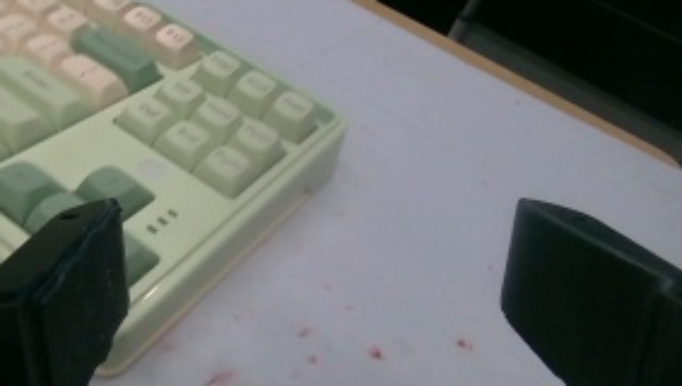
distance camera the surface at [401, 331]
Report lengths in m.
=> 0.203 metres
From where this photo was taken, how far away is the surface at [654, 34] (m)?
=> 1.504 metres
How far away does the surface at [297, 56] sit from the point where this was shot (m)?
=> 0.350 metres
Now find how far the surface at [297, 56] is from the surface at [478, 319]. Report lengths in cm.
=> 20.8 centimetres
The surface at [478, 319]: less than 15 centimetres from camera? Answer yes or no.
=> no
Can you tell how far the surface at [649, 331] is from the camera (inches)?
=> 2.9 inches
